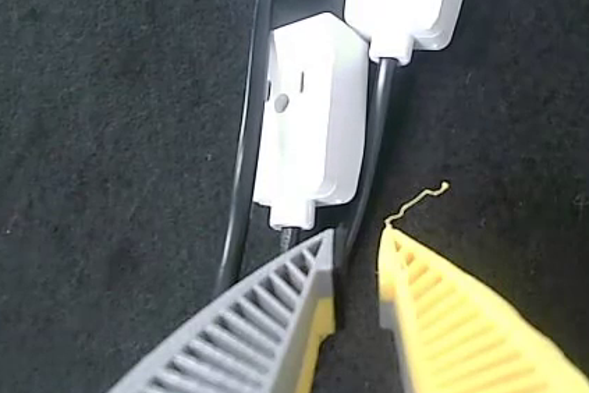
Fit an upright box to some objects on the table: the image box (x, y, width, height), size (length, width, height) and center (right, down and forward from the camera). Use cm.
1. white plastic object: [253, 13, 116, 217]; [5.4, 2.4, 2.2]; [0.7, -1.8, 16.9] cm

